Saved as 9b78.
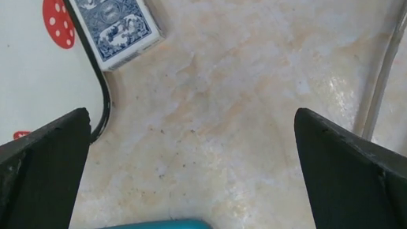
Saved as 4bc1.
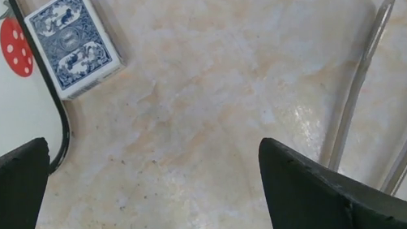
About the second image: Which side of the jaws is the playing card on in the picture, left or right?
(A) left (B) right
(A) left
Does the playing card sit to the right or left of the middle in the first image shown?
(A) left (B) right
(A) left
